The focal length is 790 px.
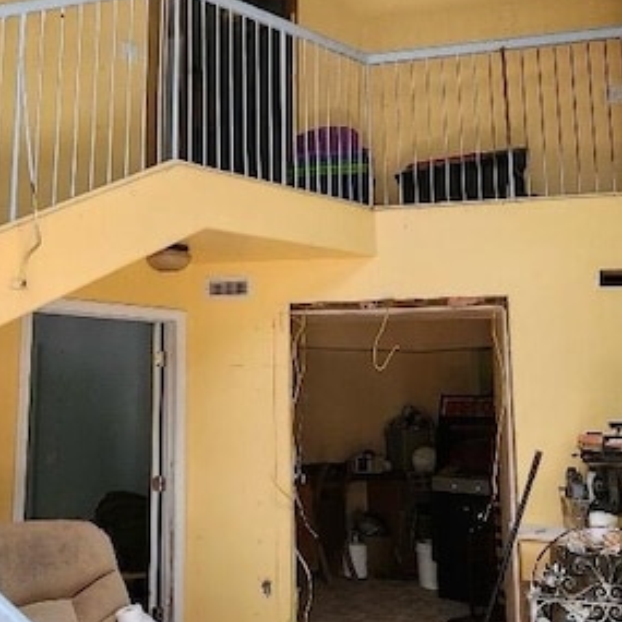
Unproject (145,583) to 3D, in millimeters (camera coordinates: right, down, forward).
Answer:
(-1139, 1848, 5370)

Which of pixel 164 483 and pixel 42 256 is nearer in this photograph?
pixel 42 256

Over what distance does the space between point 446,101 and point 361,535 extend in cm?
407

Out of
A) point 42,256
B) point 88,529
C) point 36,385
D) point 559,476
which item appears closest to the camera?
point 42,256

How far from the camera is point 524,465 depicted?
4627mm

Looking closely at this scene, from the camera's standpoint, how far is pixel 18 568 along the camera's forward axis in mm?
3526

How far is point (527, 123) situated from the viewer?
5.73m

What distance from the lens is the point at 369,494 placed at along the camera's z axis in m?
7.98

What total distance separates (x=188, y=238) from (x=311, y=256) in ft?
3.08

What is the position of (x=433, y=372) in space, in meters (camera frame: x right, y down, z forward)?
(1.22, 0.61, 8.28)

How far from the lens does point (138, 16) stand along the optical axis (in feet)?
15.4

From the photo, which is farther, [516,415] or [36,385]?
[36,385]

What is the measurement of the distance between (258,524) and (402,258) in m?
1.83

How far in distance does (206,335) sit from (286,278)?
0.63m

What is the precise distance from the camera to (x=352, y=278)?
4870 millimetres

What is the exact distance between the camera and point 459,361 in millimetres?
8224

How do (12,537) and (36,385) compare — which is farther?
(36,385)

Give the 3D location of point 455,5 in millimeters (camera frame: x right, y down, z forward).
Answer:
(1064, -2298, 5987)

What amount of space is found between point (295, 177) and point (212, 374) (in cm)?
137

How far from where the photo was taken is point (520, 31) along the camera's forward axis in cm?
589

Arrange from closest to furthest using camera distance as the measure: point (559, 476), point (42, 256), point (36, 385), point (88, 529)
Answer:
point (42, 256) → point (88, 529) → point (559, 476) → point (36, 385)

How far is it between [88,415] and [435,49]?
12.4ft

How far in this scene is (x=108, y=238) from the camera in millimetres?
3321
